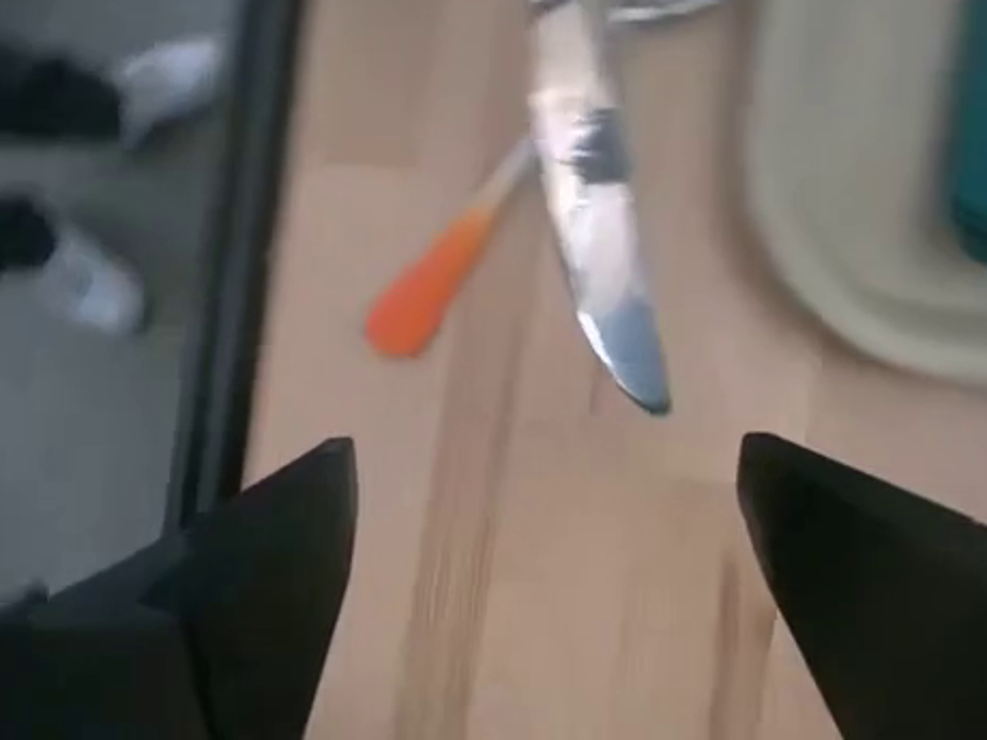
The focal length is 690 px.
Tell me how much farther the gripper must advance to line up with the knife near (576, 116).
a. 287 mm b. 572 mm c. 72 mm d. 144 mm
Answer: d
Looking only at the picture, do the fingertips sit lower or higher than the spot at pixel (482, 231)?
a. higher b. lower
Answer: b
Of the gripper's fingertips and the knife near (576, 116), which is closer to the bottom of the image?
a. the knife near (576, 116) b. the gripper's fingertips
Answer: b
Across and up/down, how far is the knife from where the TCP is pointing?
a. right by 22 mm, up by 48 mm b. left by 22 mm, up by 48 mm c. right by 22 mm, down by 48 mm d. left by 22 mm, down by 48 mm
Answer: a
